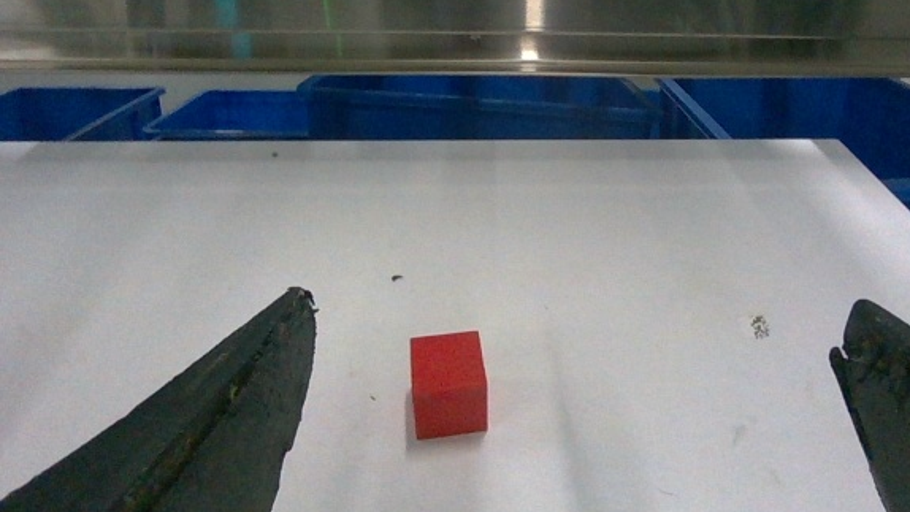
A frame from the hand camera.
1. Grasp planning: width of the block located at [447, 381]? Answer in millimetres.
approx. 34 millimetres
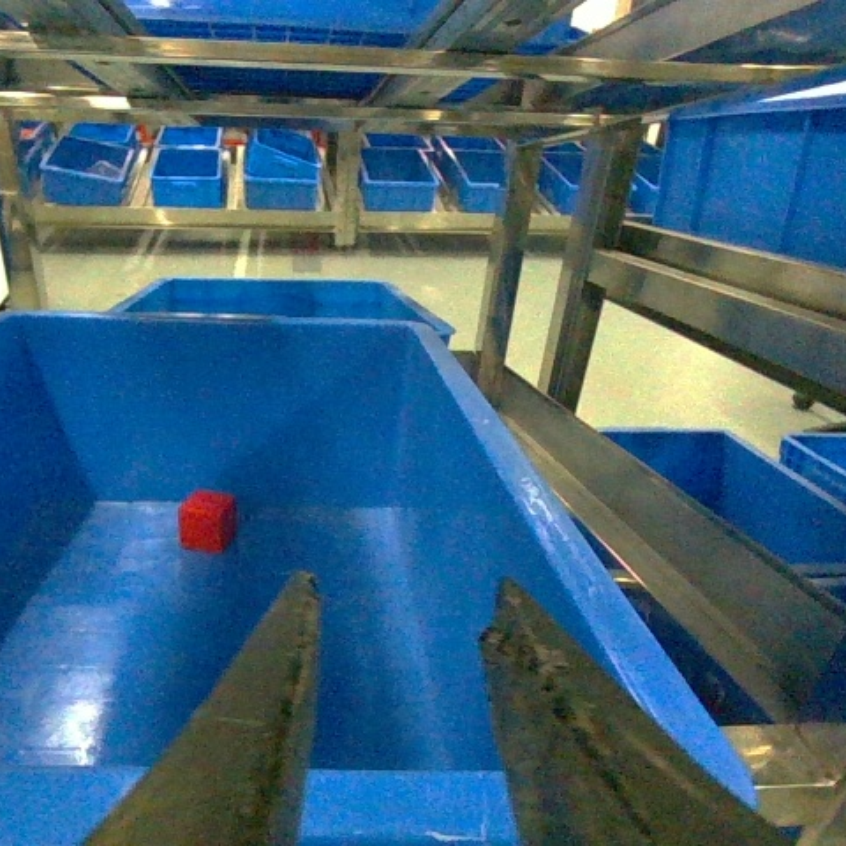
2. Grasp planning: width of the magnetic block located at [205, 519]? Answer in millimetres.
approx. 45 millimetres
